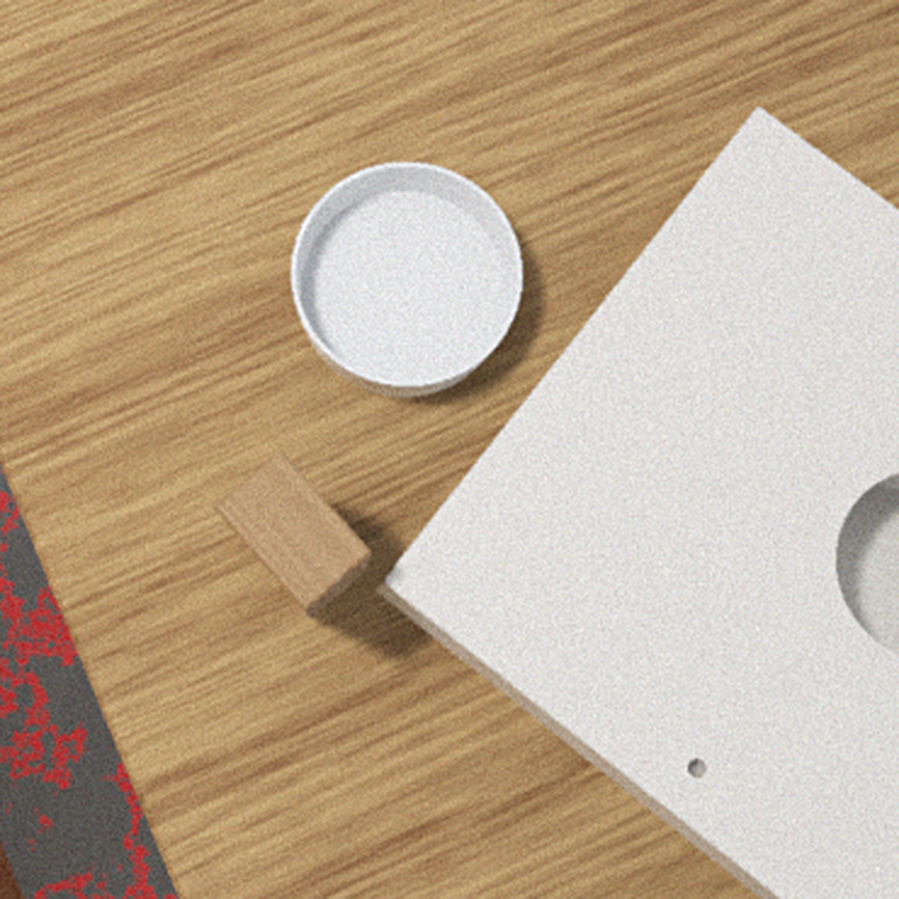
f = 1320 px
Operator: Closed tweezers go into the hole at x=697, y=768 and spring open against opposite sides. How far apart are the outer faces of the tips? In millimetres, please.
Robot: about 5 millimeters
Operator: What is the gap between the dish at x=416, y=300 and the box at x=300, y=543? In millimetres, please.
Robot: about 39 millimeters
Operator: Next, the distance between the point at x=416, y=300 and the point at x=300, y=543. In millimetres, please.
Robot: about 123 millimeters
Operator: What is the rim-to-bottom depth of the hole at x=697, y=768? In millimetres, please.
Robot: about 8 millimeters
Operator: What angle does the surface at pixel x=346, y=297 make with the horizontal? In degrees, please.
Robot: about 0°
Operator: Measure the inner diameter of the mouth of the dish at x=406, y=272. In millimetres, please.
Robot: about 70 millimeters
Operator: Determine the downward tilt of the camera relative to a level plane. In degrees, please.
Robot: about 80°
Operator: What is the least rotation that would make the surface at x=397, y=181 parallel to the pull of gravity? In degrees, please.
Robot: about 5°
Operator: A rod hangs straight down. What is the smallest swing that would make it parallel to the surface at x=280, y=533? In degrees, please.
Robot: about 90°
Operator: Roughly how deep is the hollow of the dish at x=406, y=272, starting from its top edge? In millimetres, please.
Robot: about 20 millimeters
